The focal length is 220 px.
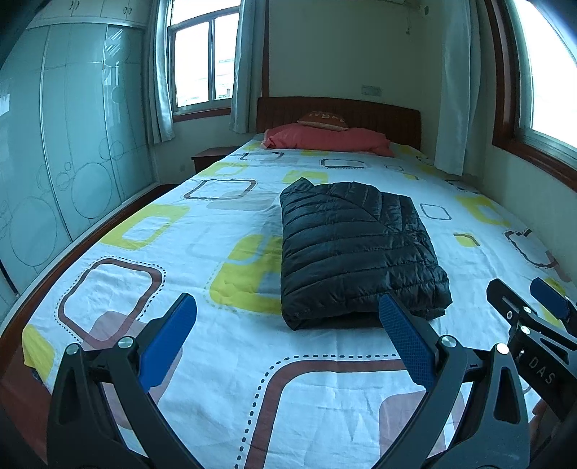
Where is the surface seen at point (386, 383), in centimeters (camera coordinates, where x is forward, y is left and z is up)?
(20.9, -12.4, -18.7)

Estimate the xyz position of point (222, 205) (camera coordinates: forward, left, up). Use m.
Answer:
(0.642, 0.194, 0.085)

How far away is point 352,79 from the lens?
1.480 metres

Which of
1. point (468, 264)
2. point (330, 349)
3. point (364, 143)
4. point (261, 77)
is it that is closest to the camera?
point (330, 349)

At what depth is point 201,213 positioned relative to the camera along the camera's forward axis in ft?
1.958

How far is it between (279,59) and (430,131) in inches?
55.49

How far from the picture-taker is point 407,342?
0.078 meters

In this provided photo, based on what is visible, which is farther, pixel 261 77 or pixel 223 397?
pixel 261 77

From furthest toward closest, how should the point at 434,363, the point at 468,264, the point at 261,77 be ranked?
the point at 261,77 > the point at 468,264 > the point at 434,363

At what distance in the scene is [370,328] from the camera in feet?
0.942

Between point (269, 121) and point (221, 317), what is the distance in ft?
5.803

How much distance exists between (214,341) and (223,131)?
6.600 ft

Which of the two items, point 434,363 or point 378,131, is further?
point 378,131

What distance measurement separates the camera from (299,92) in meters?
1.630

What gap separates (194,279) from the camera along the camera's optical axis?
14.86 inches

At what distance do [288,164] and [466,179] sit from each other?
3.311ft

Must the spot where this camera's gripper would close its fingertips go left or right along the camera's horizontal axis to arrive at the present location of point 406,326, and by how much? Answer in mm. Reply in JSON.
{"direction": "right", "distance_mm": 53}

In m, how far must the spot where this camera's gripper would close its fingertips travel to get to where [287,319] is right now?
0.183

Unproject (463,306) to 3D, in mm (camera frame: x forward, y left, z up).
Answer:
(294, -323, -133)

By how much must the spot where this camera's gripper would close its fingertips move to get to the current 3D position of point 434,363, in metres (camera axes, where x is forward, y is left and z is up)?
(-0.075, -0.053, -0.012)

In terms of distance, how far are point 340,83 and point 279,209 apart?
157.2cm

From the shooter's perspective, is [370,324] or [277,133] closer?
[370,324]

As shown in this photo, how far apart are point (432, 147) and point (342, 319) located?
168.5 centimetres

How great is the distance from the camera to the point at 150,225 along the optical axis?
1.769ft

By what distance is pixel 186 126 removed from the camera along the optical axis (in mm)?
1899

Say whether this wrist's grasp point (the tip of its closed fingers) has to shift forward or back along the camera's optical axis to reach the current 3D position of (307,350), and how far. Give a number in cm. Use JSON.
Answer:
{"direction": "forward", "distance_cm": 13.4}

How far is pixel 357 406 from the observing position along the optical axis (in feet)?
0.627
